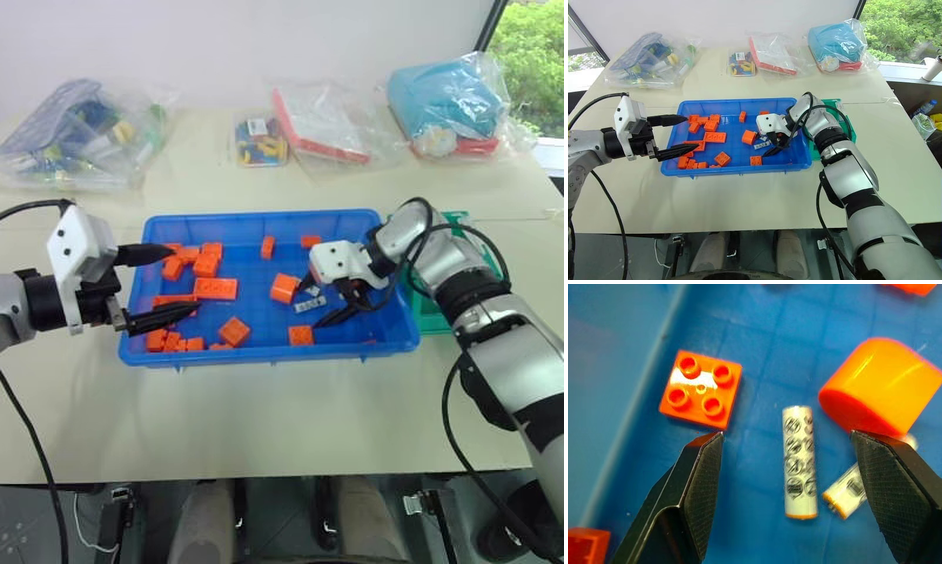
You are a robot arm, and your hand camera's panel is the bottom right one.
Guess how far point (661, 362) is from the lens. 11.2 centimeters.
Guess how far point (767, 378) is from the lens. 11.8 centimeters.
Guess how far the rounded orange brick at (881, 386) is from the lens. 8.7 centimeters.
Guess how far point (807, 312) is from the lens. 12.8 centimeters.
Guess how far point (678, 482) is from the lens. 6.5 centimeters.
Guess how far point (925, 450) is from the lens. 11.1 centimeters.
